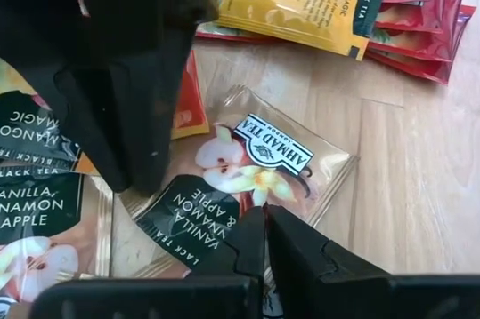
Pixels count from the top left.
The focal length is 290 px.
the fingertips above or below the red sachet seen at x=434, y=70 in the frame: below
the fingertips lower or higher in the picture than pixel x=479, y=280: higher
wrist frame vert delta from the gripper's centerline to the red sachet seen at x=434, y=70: 0.050 m up
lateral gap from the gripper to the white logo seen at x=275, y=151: 0.009 m right
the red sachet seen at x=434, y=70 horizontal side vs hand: right
